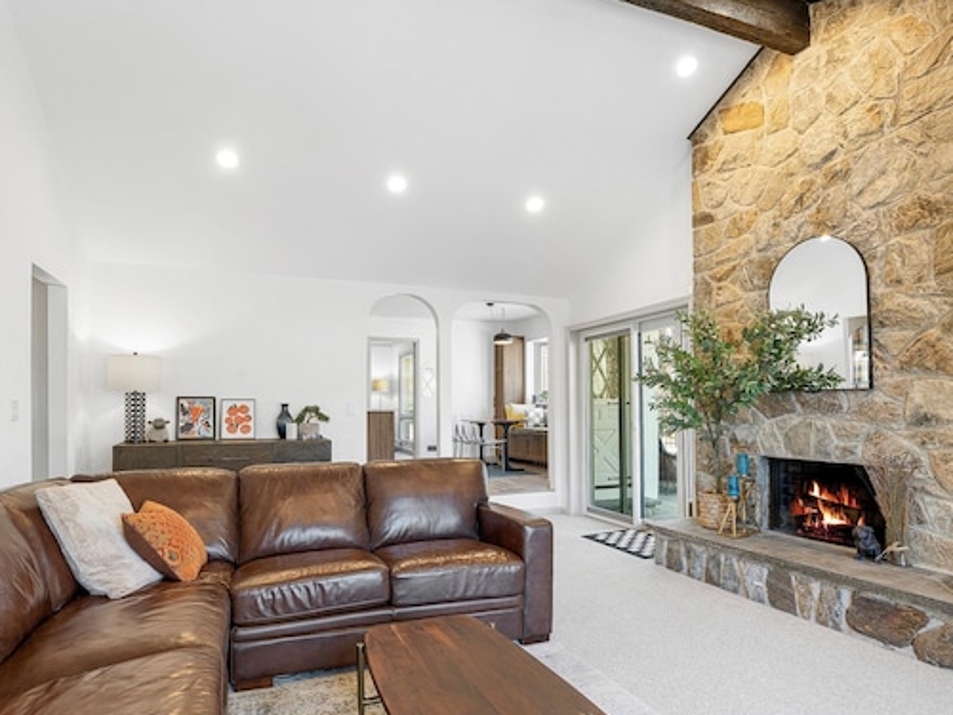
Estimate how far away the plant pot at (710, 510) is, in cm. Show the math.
Edges: (710, 491), (710, 529)
Real size ~ 26.6 cm
Apparent size = 529 - 491 = 38 px
Focal length ~ 600 px
Distance from the camera = focal length * real size / apparent size = 600 * 26.6 / 38 = 420.0 cm
